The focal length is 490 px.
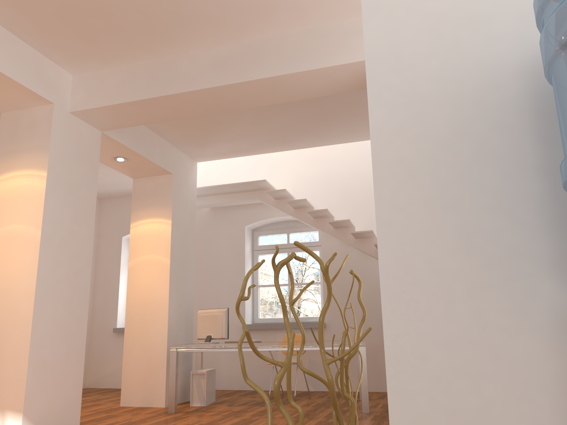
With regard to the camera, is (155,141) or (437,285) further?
(155,141)

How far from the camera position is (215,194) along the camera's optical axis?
779 cm

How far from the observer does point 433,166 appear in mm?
1182

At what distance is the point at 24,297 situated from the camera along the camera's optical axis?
13.9 ft

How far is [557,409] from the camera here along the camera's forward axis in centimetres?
100

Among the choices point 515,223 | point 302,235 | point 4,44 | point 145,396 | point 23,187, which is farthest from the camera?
point 302,235

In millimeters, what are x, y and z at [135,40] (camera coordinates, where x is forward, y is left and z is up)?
(4342, 1310, 1525)

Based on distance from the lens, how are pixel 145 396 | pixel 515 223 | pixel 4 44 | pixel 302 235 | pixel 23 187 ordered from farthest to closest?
pixel 302 235 > pixel 145 396 > pixel 23 187 > pixel 4 44 > pixel 515 223

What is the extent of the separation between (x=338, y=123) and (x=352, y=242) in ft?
5.87

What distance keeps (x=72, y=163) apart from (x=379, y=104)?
4228 mm

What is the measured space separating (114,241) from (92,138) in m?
4.25

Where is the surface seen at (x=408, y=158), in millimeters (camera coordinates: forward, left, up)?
(1204, -308, 132)

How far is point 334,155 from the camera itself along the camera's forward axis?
8121mm

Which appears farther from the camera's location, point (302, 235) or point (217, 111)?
point (302, 235)

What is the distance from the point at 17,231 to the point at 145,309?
231 centimetres

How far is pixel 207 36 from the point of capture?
432 cm

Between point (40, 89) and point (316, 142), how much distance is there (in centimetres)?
352

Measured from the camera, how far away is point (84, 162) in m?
4.96

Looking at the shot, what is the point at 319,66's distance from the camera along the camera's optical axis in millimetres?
4108

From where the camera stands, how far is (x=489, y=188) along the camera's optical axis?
113cm

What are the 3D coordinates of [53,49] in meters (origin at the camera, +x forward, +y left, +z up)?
(4.46, 2.08, 1.48)

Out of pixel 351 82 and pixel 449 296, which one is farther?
pixel 351 82

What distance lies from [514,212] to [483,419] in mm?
452
